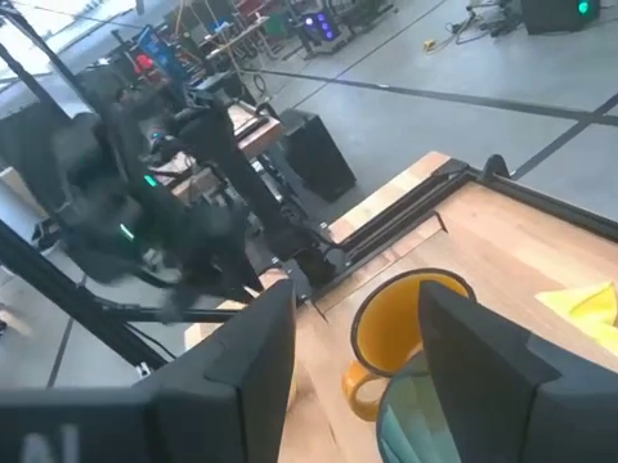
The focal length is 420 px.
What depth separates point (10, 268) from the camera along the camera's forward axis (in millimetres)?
647

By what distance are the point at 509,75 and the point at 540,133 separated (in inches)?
37.31

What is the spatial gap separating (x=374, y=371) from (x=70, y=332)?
12.425 feet

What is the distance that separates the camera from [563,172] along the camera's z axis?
6.402 feet

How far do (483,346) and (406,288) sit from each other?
1.084 feet

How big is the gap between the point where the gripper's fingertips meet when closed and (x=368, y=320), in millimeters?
285

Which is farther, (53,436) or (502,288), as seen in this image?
(502,288)

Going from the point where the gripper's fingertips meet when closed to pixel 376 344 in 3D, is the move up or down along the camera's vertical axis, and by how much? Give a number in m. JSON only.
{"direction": "down", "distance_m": 0.082}

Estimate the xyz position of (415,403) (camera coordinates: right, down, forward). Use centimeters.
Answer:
(5.8, 9.4, 22.8)

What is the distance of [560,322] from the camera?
38.1 centimetres

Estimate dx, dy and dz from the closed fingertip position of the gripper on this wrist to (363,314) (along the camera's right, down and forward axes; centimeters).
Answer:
(3.6, 5.8, 27.7)

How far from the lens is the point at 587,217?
610 millimetres

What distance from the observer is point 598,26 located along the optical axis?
2.824 meters

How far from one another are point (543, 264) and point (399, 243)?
273mm

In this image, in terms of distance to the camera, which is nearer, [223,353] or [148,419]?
[148,419]

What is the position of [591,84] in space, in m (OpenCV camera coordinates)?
(1.648, -0.859, 2.365)

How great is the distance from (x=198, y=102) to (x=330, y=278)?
406 millimetres

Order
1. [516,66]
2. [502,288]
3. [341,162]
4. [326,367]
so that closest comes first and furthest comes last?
1. [502,288]
2. [326,367]
3. [341,162]
4. [516,66]

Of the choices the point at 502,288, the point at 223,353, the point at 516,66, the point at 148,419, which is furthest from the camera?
the point at 516,66

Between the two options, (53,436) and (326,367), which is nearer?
(53,436)

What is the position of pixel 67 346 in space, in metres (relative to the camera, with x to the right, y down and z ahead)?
(-1.869, 0.894, 3.326)

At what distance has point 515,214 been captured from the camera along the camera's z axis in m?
0.715

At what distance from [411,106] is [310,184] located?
4.483 feet

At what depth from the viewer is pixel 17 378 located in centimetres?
324.1

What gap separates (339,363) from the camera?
68.2cm

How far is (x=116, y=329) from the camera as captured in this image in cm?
75.4

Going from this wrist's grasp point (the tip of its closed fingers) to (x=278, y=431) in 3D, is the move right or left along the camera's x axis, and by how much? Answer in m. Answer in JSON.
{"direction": "left", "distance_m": 0.021}
